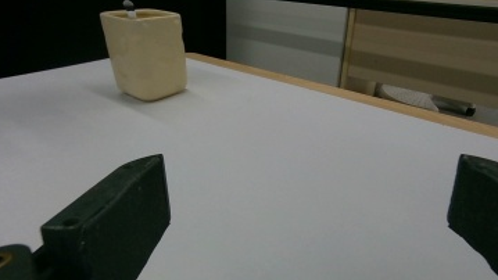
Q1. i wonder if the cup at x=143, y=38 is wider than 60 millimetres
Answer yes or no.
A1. Yes

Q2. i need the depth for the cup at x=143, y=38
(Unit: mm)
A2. About 374 millimetres

